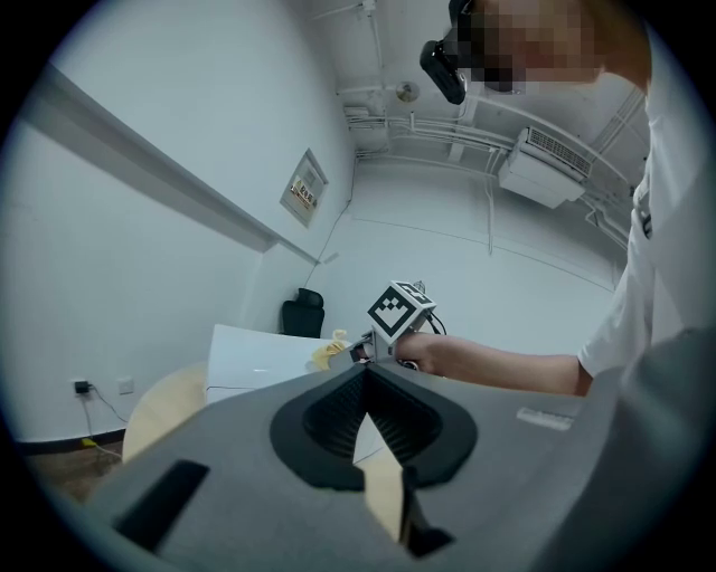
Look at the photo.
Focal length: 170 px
Operator: i need the depth for the cloth at x=328, y=352
A. 1.0ft B. 1.4ft C. 2.2ft
Robot: A
Operator: Kindly provide the distance between the cloth at x=328, y=352 and pixel x=411, y=257.
A. 12.7ft B. 5.3ft C. 3.4ft D. 8.2ft
Robot: B
Operator: What's the straight distance from pixel x=262, y=317 over to pixel x=250, y=312?
A. 0.2ft B. 0.6ft C. 0.4ft D. 0.9ft
Robot: C
Operator: What's the distance to pixel x=345, y=283 from the camera position?
A. 6.0ft B. 13.0ft
Robot: A
Operator: what is distance of pixel x=411, y=257 to the camera
A. 9.7ft B. 16.6ft C. 5.6ft
Robot: C
Operator: Tell me the distance between the camera and pixel x=414, y=232.
A. 1.3ft B. 3.5ft C. 5.8ft D. 2.1ft
Robot: C
